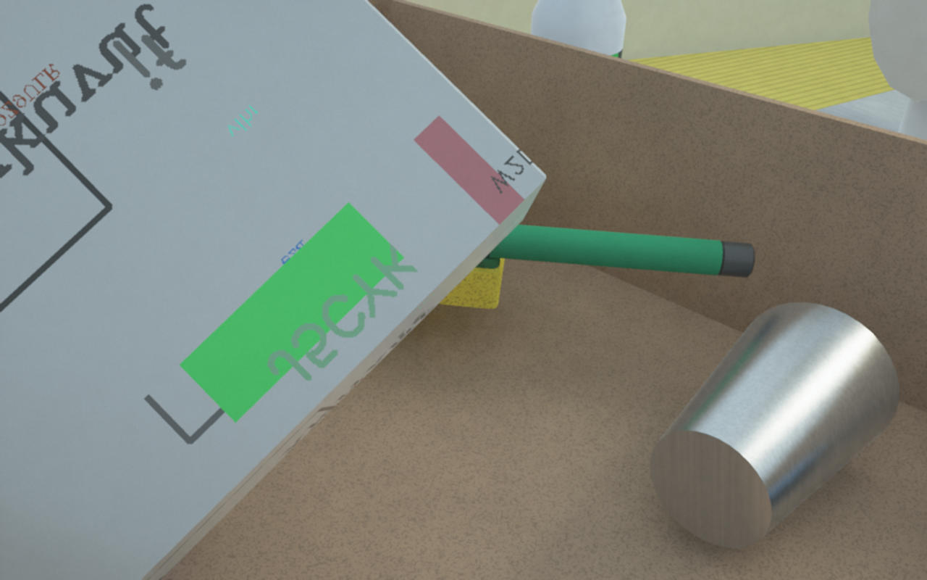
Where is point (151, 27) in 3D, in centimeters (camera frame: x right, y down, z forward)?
(-8.3, -7.0, 23.3)

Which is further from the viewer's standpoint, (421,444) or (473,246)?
(421,444)

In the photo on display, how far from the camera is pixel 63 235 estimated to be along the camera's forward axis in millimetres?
226

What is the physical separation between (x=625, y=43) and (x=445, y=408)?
3580 millimetres

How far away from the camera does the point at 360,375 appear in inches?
10.24

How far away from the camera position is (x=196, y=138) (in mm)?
230

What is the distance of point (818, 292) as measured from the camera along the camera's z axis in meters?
0.403

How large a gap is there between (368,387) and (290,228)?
6.95 inches

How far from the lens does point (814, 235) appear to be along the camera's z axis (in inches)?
15.51

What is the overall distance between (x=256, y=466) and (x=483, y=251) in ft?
0.295

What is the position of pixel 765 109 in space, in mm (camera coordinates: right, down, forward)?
(133, -80, 387)

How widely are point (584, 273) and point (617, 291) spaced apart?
2.4 cm

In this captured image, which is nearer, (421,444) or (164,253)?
(164,253)

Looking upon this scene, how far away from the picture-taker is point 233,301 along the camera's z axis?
0.741 ft

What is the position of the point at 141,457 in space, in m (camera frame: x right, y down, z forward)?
(-0.081, 0.042, 0.221)

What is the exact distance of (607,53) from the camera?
50.3 centimetres

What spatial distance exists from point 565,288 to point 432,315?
7.6 centimetres

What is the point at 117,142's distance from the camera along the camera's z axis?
0.229m

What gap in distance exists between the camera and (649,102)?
0.425 meters

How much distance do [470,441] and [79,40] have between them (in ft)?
0.701

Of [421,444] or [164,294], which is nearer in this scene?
[164,294]
